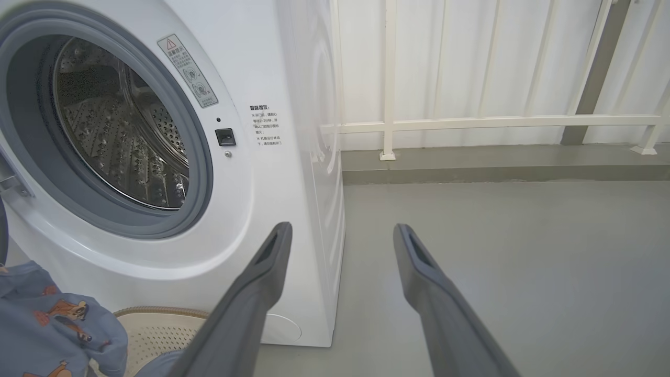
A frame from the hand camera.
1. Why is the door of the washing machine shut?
It is not shut; it is open.
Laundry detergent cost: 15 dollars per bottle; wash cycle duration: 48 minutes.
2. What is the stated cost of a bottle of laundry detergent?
The stated cost is 15 dollars per bottle.
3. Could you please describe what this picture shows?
The picture shows an open white front-loading washing machine beside a white railing on a grey floor, with patterned blue fabric and a light perforated basket at the lower left and two dark gripper fingers in the foreground.
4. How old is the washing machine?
The photo cannot tell.
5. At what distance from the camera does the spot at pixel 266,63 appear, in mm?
255 mm
